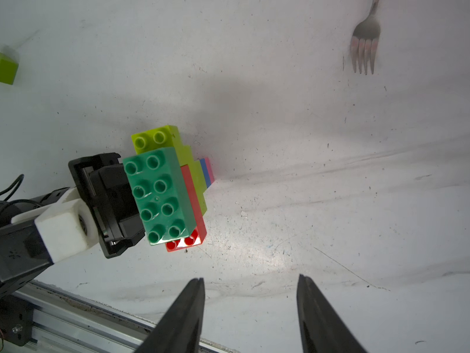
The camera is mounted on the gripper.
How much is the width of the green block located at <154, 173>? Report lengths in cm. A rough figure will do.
4 cm.
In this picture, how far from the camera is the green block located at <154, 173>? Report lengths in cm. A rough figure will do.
14 cm.
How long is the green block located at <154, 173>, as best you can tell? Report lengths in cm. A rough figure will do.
6 cm.
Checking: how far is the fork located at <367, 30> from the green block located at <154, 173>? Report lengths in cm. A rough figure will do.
26 cm.
